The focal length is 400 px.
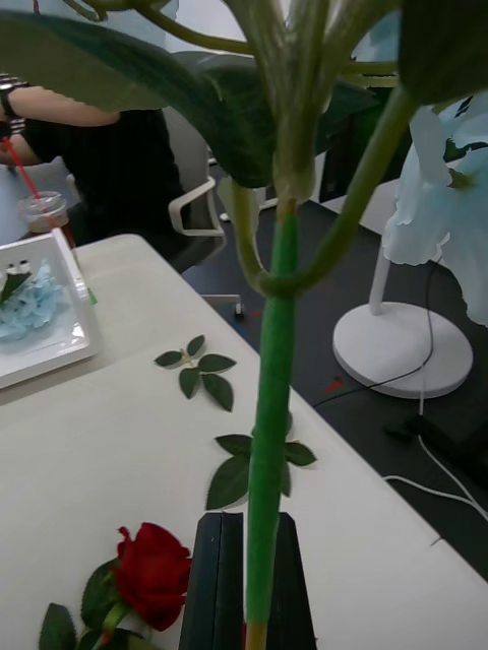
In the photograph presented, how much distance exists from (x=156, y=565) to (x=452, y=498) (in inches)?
45.25

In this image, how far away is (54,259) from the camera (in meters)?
0.768

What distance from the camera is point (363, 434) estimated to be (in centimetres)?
137.9

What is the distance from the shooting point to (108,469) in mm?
494

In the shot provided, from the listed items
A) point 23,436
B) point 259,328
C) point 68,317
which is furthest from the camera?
point 259,328

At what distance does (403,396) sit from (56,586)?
1.333m

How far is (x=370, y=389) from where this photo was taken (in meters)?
1.520

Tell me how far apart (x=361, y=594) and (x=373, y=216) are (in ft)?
7.465

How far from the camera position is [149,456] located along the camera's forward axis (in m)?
0.506

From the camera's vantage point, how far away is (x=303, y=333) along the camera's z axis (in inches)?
69.95

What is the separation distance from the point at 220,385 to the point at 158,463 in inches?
5.57

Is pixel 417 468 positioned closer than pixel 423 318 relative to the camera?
Yes

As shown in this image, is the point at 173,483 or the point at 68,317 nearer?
the point at 173,483

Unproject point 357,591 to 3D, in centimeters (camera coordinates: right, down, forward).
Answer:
(11.4, 25.6, 38.1)

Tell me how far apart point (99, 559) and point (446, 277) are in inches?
82.30

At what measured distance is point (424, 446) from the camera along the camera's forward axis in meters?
1.330

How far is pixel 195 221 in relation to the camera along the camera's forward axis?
1397mm

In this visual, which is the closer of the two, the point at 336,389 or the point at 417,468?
the point at 417,468

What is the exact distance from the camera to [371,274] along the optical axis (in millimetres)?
2101

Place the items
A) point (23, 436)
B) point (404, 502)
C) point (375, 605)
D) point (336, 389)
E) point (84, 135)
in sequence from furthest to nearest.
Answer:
point (336, 389), point (84, 135), point (23, 436), point (404, 502), point (375, 605)

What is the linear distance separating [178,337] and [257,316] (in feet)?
3.978

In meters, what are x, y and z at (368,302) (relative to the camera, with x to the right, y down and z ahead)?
(0.625, -0.117, 1.928)

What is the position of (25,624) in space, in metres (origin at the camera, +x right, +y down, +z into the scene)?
(-0.201, 0.282, 0.374)
